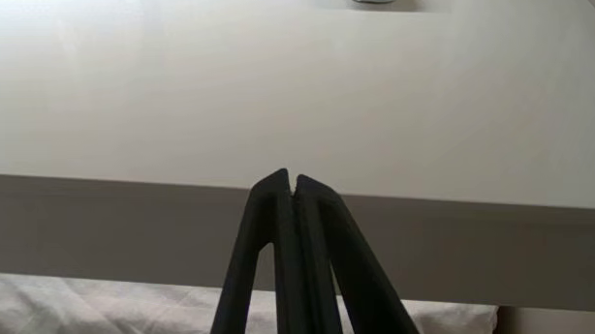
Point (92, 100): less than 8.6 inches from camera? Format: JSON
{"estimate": false}
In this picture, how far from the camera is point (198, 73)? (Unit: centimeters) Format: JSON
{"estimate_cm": 49.2}
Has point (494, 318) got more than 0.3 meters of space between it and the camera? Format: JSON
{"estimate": true}
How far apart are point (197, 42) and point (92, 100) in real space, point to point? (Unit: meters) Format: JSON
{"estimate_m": 0.116}
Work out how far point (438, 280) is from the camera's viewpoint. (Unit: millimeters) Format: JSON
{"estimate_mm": 433}
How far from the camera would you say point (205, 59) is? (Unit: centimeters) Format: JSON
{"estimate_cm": 50.9}
